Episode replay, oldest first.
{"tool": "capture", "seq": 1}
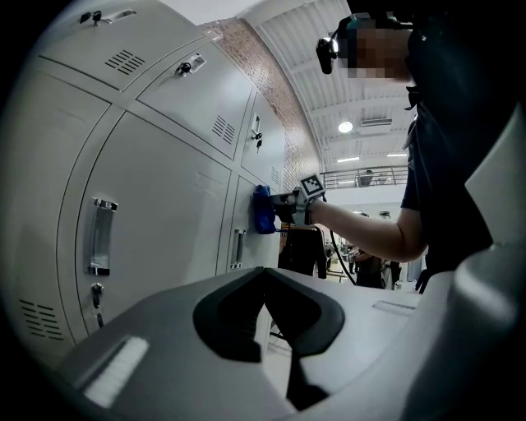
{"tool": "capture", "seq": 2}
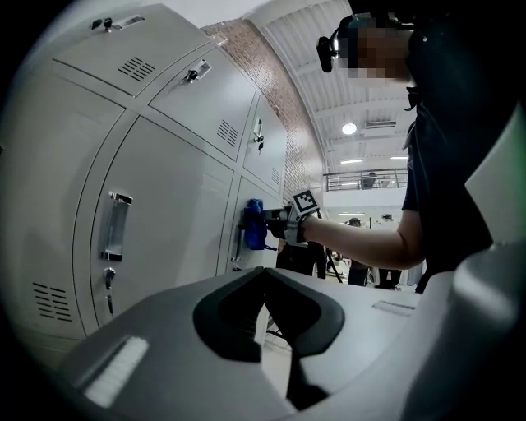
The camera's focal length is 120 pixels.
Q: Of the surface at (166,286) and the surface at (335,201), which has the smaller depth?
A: the surface at (166,286)
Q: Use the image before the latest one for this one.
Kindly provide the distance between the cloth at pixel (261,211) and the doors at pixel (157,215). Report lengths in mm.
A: 277 mm
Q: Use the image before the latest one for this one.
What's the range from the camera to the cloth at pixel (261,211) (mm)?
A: 388 mm
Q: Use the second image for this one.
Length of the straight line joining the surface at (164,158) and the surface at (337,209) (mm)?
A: 5382 mm
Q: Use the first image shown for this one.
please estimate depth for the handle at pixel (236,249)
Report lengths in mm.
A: 318 mm
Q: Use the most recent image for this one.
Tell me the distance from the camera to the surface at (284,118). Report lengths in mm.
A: 1951 mm
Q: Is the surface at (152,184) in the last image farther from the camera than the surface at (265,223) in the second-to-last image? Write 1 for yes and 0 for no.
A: 0
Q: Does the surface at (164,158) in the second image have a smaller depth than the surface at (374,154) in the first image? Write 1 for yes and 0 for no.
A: 1
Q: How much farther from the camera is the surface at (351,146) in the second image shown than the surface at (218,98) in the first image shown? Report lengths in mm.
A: 3732 mm
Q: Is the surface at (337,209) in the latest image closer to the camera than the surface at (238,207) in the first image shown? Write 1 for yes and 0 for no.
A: 0
